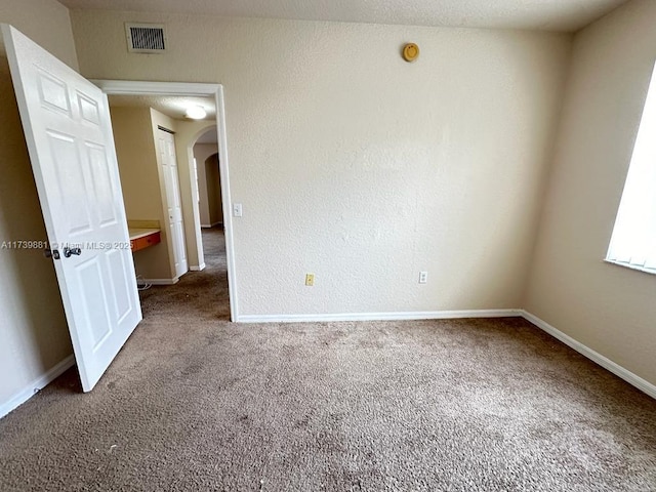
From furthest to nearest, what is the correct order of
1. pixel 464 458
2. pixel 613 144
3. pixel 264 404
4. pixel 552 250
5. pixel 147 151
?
1. pixel 147 151
2. pixel 552 250
3. pixel 613 144
4. pixel 264 404
5. pixel 464 458

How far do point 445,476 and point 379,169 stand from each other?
2.07m

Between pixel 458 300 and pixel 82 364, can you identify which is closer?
pixel 82 364

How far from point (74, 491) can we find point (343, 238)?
2139mm

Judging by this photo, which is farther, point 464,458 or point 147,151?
point 147,151

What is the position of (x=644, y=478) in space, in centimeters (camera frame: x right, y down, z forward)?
(146, 107, 121)

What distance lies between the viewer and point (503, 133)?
2326mm

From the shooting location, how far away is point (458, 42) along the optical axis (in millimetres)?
2160

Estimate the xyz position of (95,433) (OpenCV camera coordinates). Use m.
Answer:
(-1.23, 0.99, 1.40)

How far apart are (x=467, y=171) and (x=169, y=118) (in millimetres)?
3724

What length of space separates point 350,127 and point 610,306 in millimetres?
2407

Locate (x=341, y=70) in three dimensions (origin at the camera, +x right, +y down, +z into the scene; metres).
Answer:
(0.11, -1.44, 2.15)

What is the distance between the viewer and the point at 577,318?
2.18 metres

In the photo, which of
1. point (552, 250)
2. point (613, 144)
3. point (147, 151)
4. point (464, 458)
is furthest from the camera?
point (147, 151)

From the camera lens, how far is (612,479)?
121 cm

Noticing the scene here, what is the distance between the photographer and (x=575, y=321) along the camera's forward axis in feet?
7.20

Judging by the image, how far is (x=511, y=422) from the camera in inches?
58.9

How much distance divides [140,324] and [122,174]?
1.91m

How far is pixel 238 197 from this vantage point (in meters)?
2.30

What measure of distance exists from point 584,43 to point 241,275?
3.44 m

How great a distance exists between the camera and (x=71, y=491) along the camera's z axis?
3.71 ft

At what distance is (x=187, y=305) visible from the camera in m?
2.90
